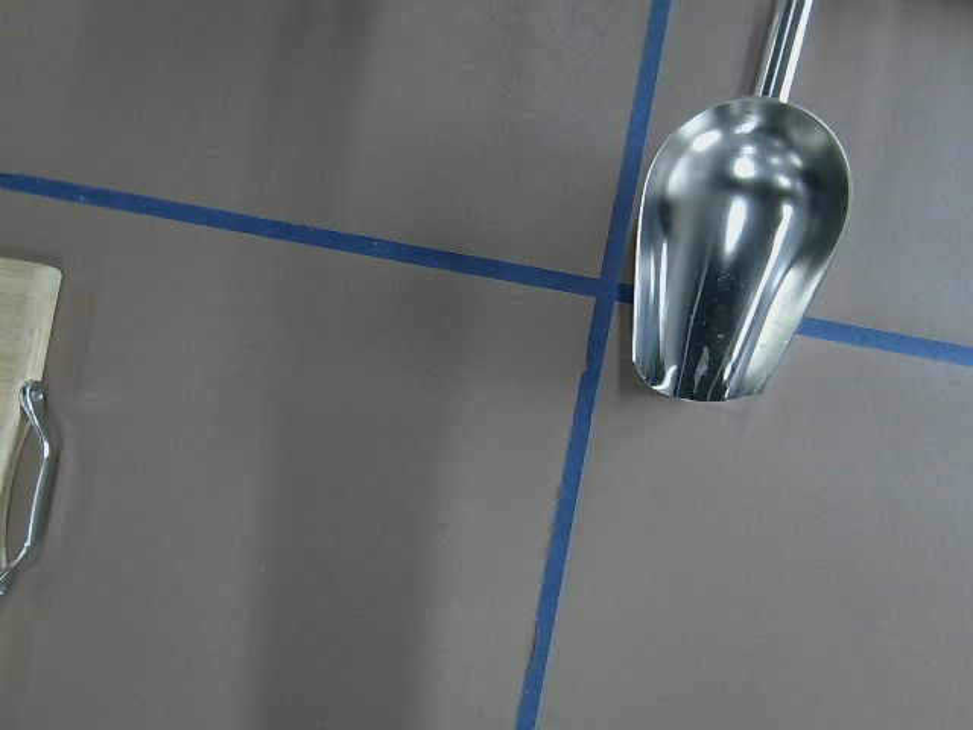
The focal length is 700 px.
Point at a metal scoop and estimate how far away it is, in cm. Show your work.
Pixel: (739, 251)
Edges: (642, 192), (847, 208)
Size in the image = √((847 − 642)² + (208 − 192)²) = 206 px
Physical size ≈ 9.5 cm
Distance = focal length × physical size ÷ size in the image = 700 × 9.5 ÷ 206 = 32.3 cm
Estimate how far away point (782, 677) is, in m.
0.36
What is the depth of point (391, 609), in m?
0.37
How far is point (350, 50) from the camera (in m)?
0.38
